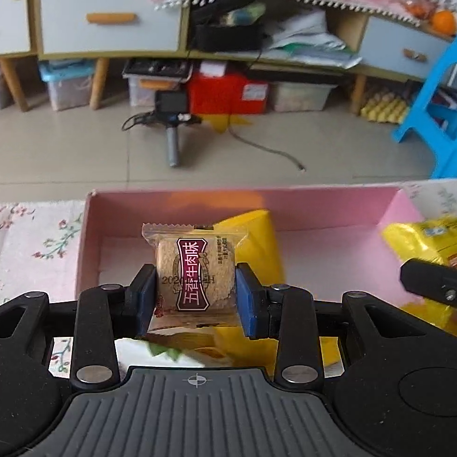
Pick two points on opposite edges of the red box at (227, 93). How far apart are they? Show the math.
Real size ≈ 12.8 cm
Endpoints: (227, 71), (227, 114)
Apparent size = 114 − 71 = 43 px
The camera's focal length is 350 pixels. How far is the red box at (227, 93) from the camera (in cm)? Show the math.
Distance from the camera = focal length × real size / apparent size = 350 × 12.8 / 43 = 104.2 cm
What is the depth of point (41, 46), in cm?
79.7
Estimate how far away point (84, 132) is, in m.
0.910
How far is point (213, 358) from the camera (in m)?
0.139
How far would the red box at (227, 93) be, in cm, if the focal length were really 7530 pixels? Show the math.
Distance from the camera = focal length × real size / apparent size = 7530 × 12.8 / 43 = 2241.5 cm
